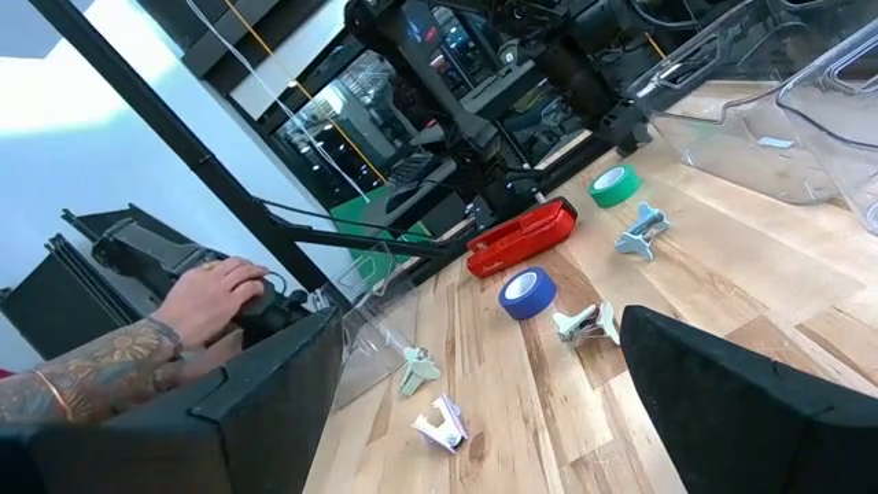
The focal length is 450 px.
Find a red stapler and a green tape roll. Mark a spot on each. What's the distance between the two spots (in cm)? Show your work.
Red stapler: at (538, 228), depth ≈ 58.1 cm
Green tape roll: at (613, 187), depth ≈ 55.1 cm
Difference across the image ≈ 10.1 cm
Depth difference = 58.1 − 55.1 = 3.0 cm
Straight-line distance = √(difference across the image² + depth difference²) = √(10.1² + 3.0²) = 10.5 cm
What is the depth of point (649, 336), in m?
0.095
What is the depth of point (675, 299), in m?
0.361
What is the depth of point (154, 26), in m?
3.275
